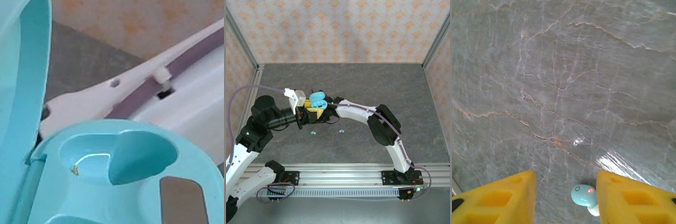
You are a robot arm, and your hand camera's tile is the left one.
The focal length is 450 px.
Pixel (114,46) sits 36.2 in from the camera.
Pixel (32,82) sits 3.9 in from the camera.
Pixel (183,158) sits 3.8 in from the camera.
